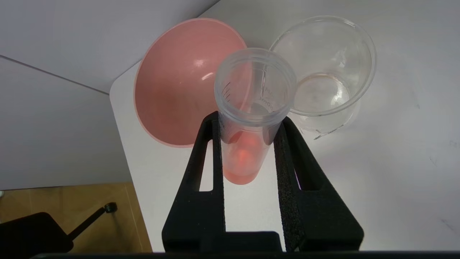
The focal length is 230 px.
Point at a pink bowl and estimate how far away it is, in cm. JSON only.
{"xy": [174, 101], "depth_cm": 32.0}
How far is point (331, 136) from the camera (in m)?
0.260
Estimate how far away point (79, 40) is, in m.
0.312
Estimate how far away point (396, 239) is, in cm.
22.3
